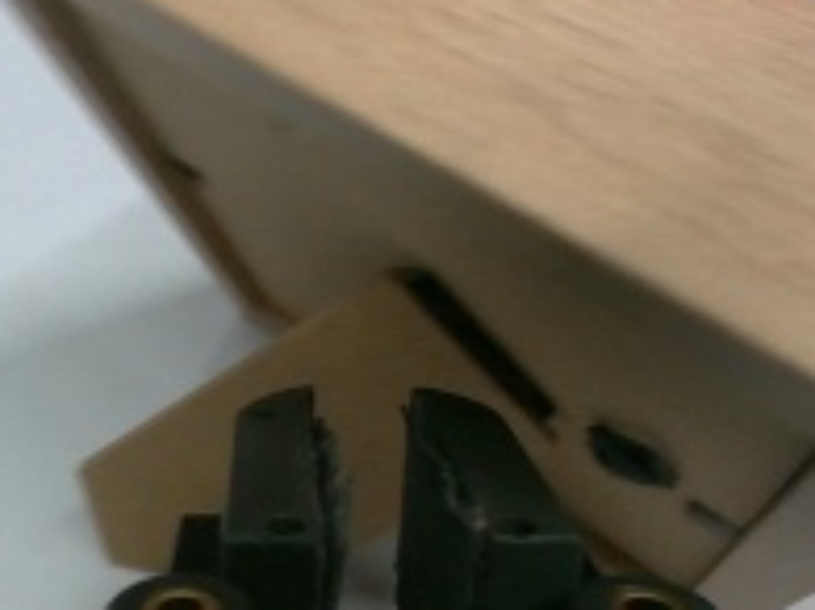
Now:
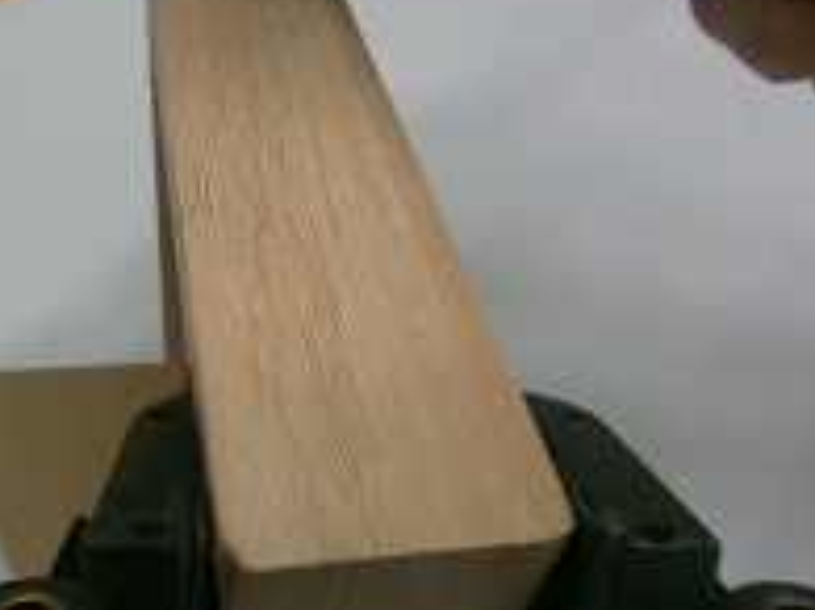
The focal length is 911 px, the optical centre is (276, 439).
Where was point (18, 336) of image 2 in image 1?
hidden
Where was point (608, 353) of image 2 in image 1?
out of view
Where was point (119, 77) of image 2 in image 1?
out of view
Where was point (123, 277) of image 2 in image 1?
hidden
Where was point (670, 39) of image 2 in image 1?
out of view
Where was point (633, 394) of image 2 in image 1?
out of view
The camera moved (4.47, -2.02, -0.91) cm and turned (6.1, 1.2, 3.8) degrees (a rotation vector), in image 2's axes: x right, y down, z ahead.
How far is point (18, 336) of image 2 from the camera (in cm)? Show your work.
Same point in image 1: hidden, so can't triangulate
Estimated depth ≈ 25.9 cm
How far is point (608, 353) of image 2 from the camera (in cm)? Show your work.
Same point in image 1: out of view, so can't triangulate
Estimated depth ≈ 24.6 cm
